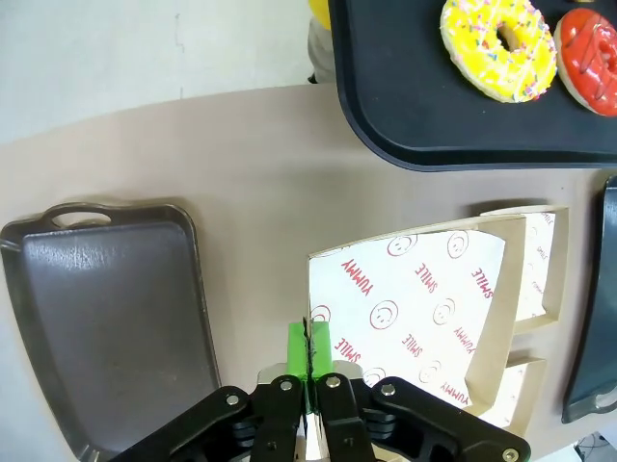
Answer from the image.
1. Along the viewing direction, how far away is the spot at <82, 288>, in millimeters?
354
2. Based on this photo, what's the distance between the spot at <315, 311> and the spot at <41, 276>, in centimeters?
39.4
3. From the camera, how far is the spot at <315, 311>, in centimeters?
15.6
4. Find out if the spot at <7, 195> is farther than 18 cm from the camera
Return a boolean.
True
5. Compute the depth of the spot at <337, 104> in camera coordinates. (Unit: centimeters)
32.8
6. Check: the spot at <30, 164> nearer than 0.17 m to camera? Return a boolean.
False
